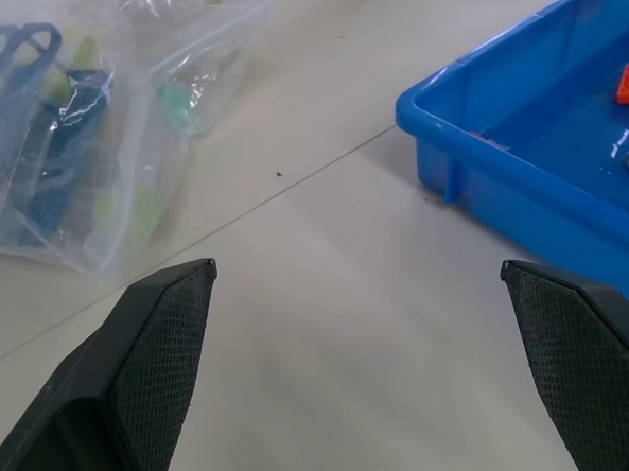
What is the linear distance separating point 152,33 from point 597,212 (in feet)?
0.988

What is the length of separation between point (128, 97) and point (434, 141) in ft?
0.616

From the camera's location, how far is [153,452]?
0.216 ft

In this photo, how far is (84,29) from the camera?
0.284 m

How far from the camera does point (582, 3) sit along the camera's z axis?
0.276m

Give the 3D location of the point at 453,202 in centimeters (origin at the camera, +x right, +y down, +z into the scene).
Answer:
(8.4, -2.0, 25.3)

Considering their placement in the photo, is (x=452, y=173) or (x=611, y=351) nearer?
(x=611, y=351)

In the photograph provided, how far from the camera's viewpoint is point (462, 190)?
23.8 centimetres

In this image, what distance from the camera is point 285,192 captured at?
11.11 inches

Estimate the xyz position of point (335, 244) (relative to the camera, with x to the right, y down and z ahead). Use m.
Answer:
(0.013, 0.006, 0.248)

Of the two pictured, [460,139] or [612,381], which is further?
[460,139]

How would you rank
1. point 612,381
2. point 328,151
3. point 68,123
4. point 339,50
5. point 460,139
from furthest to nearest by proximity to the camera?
1. point 339,50
2. point 328,151
3. point 68,123
4. point 460,139
5. point 612,381

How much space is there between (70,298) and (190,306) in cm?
20.8

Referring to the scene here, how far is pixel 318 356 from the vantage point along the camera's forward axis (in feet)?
0.644

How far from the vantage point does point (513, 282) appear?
96 millimetres

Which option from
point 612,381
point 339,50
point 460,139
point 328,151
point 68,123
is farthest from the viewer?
point 339,50

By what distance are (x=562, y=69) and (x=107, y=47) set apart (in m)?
0.322

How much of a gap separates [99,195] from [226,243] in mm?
76

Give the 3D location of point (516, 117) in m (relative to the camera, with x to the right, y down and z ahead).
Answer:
(0.140, -0.083, 0.288)

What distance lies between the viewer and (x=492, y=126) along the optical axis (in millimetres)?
285

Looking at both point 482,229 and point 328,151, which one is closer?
point 482,229

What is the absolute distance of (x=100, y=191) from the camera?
230 millimetres

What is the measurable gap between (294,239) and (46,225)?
136 mm
